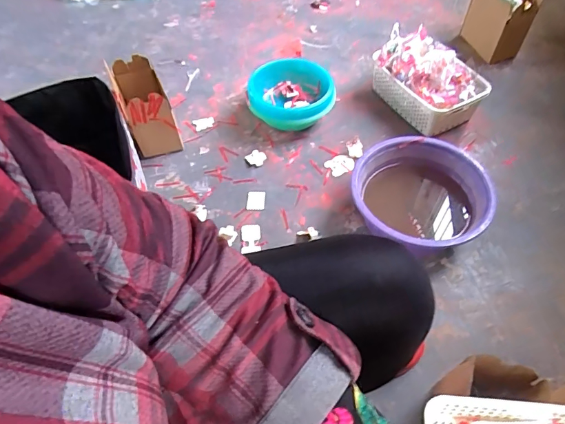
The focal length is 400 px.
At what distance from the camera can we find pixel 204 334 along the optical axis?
27.1 centimetres

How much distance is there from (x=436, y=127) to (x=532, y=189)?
275 millimetres

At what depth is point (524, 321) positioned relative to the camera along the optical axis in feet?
2.588

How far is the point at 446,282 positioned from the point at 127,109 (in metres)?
0.826

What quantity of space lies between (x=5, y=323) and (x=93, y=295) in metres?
0.040

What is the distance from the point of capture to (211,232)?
12.14 inches

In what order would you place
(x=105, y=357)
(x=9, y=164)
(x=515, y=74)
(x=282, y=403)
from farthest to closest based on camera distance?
(x=515, y=74)
(x=282, y=403)
(x=105, y=357)
(x=9, y=164)

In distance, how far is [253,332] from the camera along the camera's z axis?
0.272 m

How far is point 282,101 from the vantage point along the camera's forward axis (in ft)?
3.628

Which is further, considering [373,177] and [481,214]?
[373,177]

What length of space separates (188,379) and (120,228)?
12.3cm

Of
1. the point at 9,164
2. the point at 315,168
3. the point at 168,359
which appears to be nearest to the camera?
the point at 9,164

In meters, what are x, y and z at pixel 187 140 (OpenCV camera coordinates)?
(-0.263, -0.200, 1.110)

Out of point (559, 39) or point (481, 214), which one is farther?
point (559, 39)

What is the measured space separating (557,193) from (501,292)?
1.095ft

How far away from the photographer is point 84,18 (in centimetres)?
163.8

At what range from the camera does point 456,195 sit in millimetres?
920

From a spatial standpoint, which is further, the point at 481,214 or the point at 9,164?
the point at 481,214

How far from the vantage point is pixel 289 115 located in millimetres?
1035

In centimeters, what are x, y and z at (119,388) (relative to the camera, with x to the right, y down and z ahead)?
(-8.3, 9.1, 20.5)

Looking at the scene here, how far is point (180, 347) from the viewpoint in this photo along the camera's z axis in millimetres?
274

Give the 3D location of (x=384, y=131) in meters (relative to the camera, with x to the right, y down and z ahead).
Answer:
(0.272, -0.215, 1.072)

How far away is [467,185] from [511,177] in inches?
7.38
